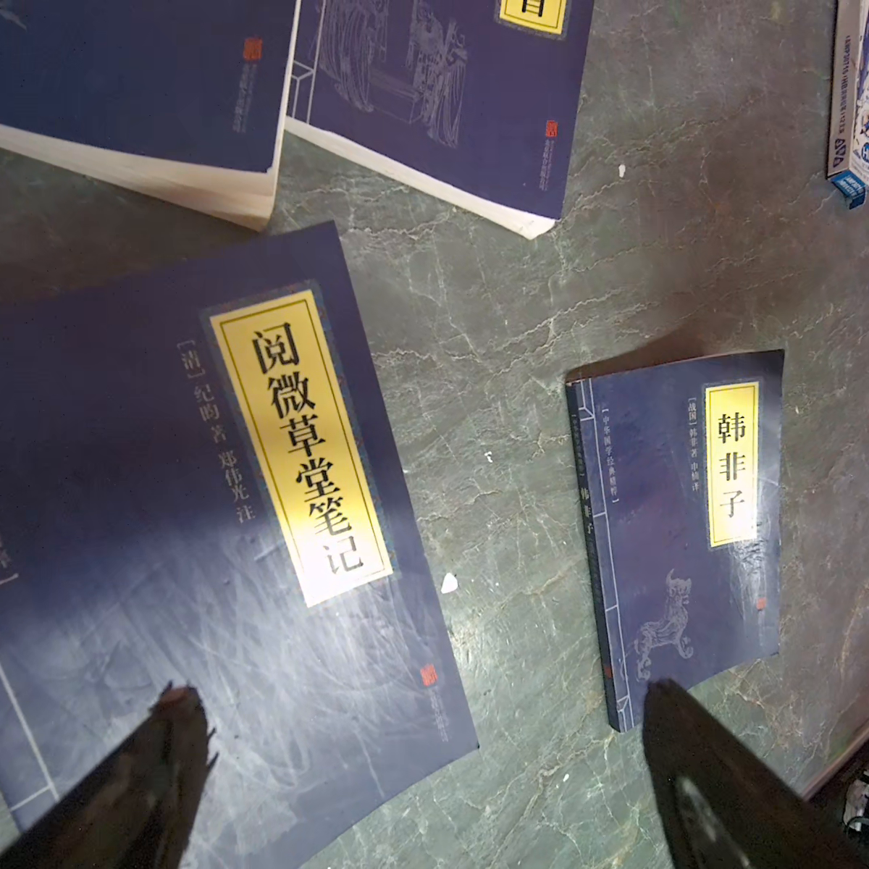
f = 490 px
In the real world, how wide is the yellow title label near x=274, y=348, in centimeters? 3 centimeters
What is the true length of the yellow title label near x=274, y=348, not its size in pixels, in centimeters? 9 centimeters
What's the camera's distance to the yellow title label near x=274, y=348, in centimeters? 14 centimeters
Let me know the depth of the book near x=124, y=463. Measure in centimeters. 14 centimeters
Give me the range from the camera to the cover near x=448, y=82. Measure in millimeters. 215 millimeters
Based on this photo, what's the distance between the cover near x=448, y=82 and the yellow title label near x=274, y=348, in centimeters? 15 centimeters
